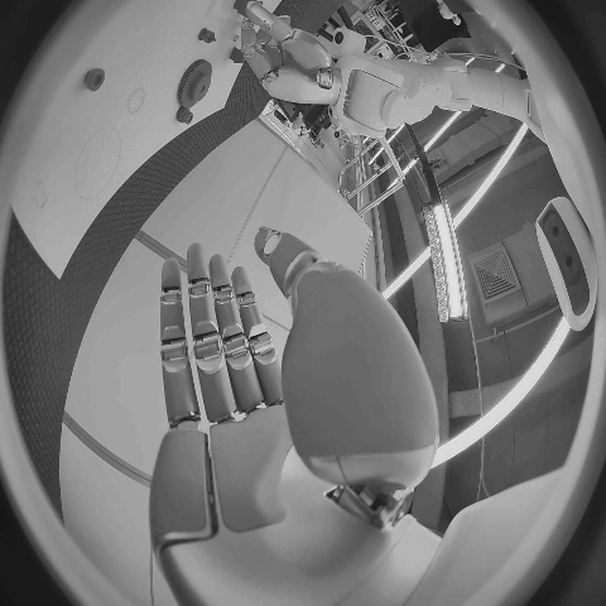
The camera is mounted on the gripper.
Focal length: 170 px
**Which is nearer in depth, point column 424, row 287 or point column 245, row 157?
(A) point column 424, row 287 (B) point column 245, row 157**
(B)

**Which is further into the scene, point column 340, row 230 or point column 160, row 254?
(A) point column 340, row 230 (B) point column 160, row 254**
(A)

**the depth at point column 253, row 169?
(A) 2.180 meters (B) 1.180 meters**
(B)

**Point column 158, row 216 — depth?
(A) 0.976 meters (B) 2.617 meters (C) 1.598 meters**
(A)

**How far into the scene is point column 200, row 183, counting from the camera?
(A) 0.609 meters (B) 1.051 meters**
(B)

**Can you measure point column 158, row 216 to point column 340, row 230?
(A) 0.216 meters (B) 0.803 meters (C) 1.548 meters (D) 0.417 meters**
(C)

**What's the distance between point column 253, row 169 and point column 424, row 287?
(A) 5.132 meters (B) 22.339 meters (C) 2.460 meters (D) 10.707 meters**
(C)

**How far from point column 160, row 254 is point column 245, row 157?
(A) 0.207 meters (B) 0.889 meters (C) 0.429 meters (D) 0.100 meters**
(B)

